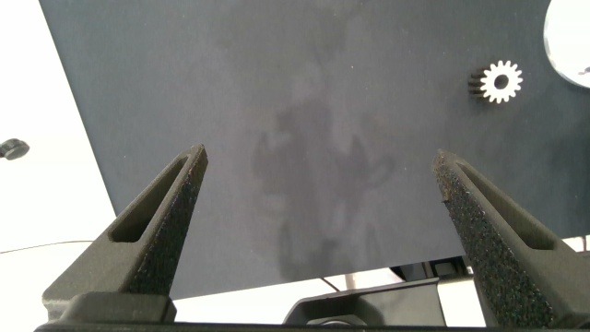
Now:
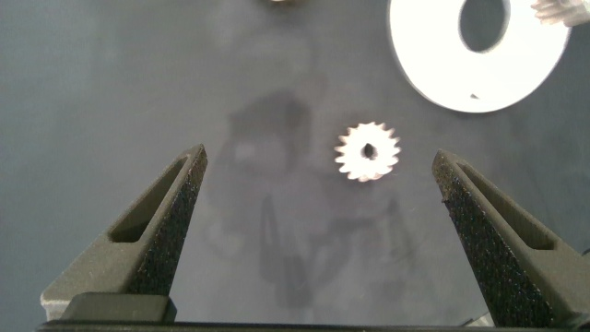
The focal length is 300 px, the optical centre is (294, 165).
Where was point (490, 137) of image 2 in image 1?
[586, 114]
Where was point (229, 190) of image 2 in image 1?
[389, 79]
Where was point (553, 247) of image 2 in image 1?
on the gripper
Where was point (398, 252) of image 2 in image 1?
[481, 172]
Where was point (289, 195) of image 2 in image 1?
[426, 98]
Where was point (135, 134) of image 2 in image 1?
[350, 16]
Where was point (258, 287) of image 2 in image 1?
[376, 156]
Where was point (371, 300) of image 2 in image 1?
hidden
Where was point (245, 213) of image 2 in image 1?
[392, 99]
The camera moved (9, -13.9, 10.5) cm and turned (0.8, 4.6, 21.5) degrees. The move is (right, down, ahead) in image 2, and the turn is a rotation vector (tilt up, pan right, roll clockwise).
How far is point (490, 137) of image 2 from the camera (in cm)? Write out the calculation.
Same point in image 1: (586, 114)
Lens distortion: small
Without the rotation = (586, 114) rotated by (-0.8, -4.6, -21.5) degrees = (507, 30)
Disparity in y = 30 − 137 = -107 px
Pixels from centre = 30 − 165 = -135 px
Depth = (focal length × move down − pixels from centre × move ahead) / disparity = (300 × (-13.9) − (-135) × 10.5) / (-107) = (-4170 − (-1417.5)) / (-107) = -2752.5 / (-107) = 25.7 cm
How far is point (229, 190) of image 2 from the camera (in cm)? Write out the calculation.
Same point in image 1: (389, 79)
Lens distortion: small
Without the rotation = (389, 79) rotated by (-0.8, -4.6, -21.5) degrees = (327, 61)
Disparity in y = 61 − 190 = -129 px
Pixels from centre = 61 − 165 = -104 px
Depth = (focal length × move down − pixels from centre × move ahead) / disparity = (300 × (-13.9) − (-104) × 10.5) / (-129) = (-4170 − (-1092)) / (-129) = -3078 / (-129) = 23.9 cm
